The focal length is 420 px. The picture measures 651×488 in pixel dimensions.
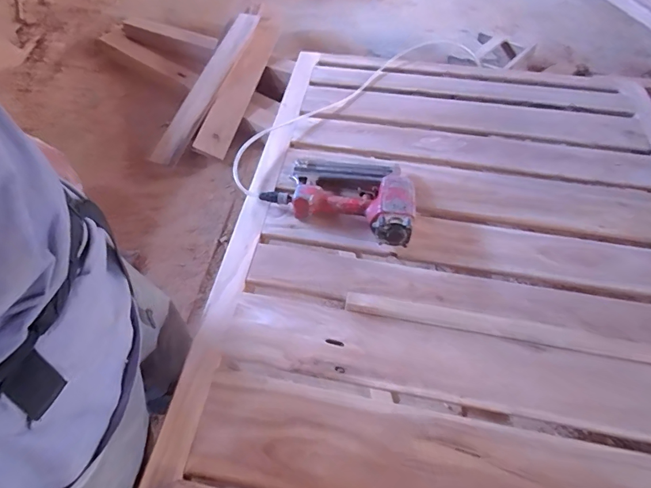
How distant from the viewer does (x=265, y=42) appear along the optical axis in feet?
6.713

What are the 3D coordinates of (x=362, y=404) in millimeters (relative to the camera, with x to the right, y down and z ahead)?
(55, 250, 676)

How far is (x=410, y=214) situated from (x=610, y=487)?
489 millimetres

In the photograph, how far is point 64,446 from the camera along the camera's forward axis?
13.64 inches

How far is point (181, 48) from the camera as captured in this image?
214.9 centimetres

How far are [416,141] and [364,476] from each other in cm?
76.7

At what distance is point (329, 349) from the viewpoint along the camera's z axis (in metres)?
0.725

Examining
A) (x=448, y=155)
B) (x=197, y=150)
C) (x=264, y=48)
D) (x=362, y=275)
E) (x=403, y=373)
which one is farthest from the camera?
(x=264, y=48)

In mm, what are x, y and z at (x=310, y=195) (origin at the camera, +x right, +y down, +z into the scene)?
(-32, -98, 841)

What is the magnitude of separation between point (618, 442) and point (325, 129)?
2.773 feet

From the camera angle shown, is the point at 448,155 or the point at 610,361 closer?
the point at 610,361

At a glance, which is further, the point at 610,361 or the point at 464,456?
the point at 610,361

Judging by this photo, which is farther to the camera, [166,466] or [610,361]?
[610,361]

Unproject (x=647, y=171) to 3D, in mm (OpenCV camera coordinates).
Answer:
(738, -170, 1031)

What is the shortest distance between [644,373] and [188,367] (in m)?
0.746

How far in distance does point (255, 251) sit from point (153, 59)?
183.3 cm

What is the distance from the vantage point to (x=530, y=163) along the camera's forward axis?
106.1cm

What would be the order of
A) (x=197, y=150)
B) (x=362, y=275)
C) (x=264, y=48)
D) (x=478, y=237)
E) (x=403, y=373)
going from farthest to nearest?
(x=264, y=48) > (x=197, y=150) > (x=478, y=237) > (x=362, y=275) > (x=403, y=373)

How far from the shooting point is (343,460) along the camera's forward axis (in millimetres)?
629

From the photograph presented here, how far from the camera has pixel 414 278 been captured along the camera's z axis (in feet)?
2.680

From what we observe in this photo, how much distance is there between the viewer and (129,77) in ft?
7.530

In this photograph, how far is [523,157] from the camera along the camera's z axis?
3.525 feet

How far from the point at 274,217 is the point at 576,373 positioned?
603 millimetres
